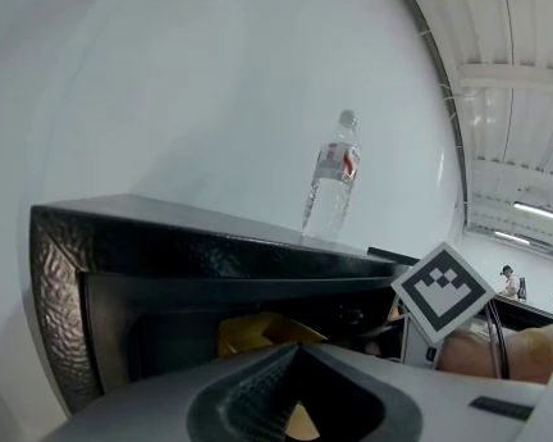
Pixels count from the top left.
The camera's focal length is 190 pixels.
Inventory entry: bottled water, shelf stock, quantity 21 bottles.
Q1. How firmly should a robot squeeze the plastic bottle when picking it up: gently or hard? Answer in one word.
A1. Gently

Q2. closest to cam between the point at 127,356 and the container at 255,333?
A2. The point at 127,356.

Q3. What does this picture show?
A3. A wrist-level view of a black shelf or cabinet against a white wall, with a clear plastic bottle standing on top, a black-and-white square marker at the right, and a person in the far background.

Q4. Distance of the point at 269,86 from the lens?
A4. 17.8 inches.

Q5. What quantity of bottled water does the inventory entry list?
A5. 21 bottles

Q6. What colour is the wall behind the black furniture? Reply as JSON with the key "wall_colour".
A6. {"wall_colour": "white"}

